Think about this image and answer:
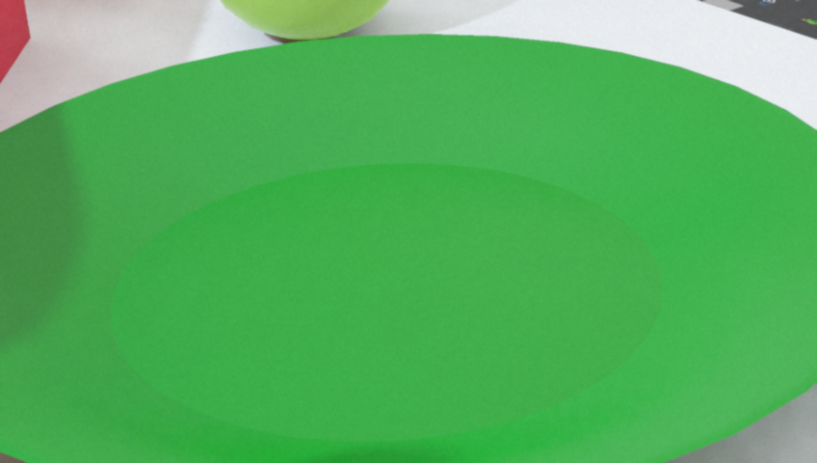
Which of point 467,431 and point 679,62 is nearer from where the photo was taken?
point 467,431

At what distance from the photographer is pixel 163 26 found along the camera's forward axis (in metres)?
0.53

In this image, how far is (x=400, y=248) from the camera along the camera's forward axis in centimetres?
36.1

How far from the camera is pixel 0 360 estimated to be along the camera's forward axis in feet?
0.99

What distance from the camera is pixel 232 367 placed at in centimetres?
31.6

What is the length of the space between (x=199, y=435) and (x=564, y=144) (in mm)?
155

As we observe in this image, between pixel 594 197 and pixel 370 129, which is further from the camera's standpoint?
pixel 370 129

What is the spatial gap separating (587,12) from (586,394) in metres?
0.25

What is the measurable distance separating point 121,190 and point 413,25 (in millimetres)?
168

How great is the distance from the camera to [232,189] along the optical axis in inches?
15.51

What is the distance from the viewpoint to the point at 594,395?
0.976ft

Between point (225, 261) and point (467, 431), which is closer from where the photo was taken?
point (467, 431)

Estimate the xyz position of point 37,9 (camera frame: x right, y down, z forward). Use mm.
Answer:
(-142, -85, 552)

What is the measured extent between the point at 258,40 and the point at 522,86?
12.9 centimetres

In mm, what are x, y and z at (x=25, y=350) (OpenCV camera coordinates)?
(-83, 26, 311)

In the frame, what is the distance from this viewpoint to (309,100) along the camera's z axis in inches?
16.60

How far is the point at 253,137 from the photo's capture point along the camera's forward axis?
16.16 inches
